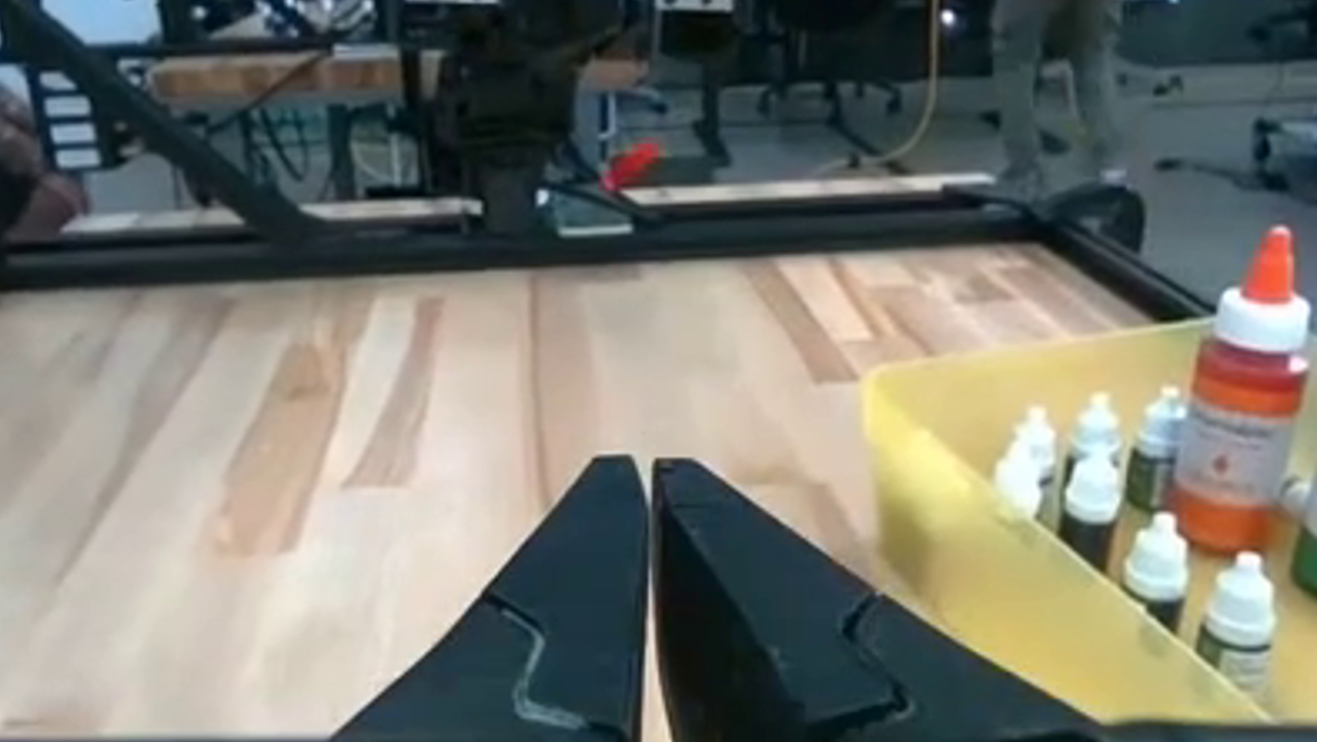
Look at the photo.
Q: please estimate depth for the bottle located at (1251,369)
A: The bottle located at (1251,369) sits 14.7 in from the camera.
